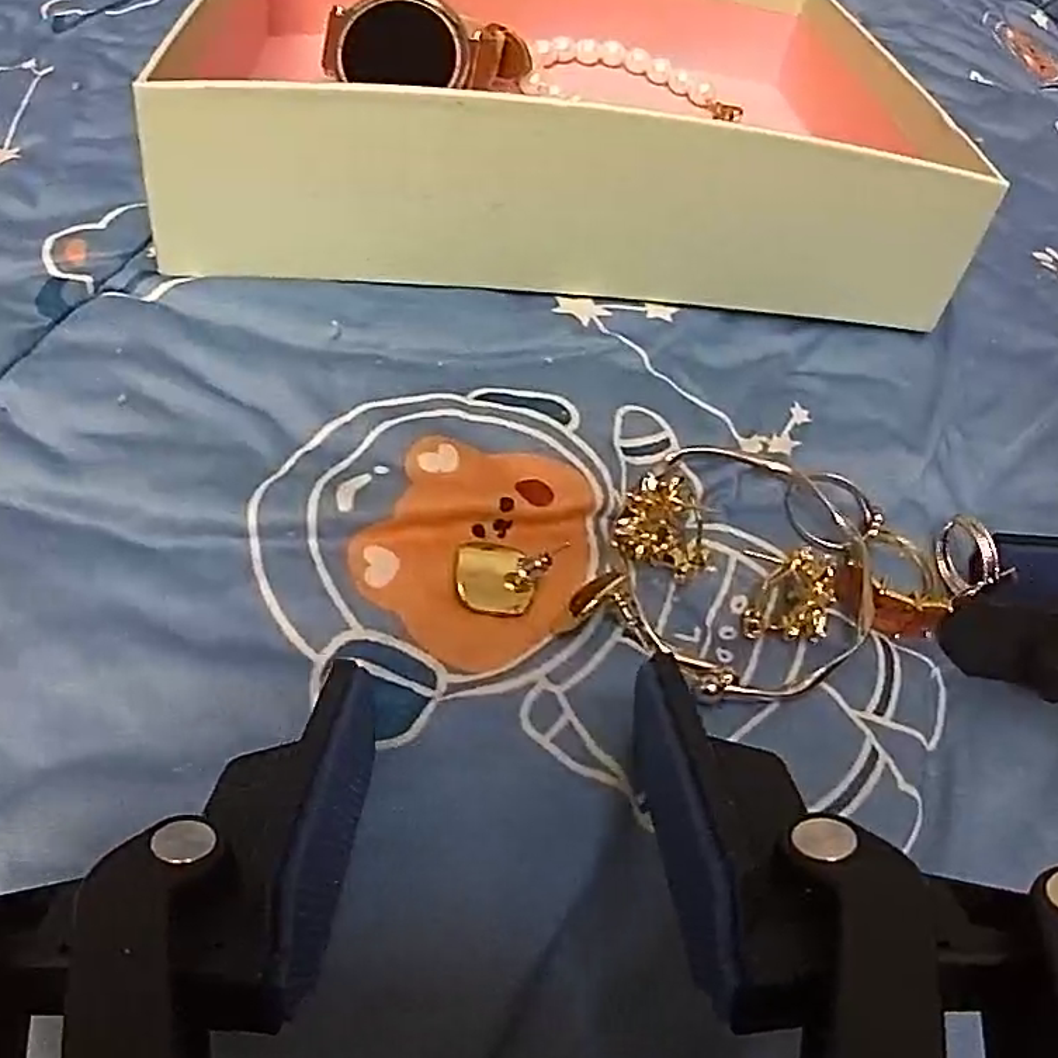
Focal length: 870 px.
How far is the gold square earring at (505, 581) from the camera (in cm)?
14.2
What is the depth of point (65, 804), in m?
0.10
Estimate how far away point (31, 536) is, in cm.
13.0
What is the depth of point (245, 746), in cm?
11.4
